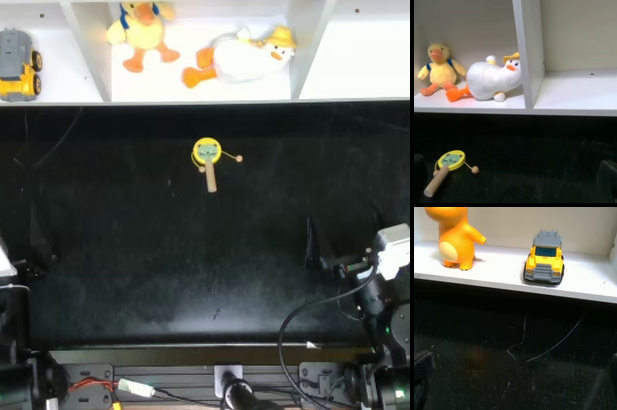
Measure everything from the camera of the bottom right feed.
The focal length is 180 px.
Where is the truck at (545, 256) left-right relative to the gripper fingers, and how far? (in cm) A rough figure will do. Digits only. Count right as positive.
4
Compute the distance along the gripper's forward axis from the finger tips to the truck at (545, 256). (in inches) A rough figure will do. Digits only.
8
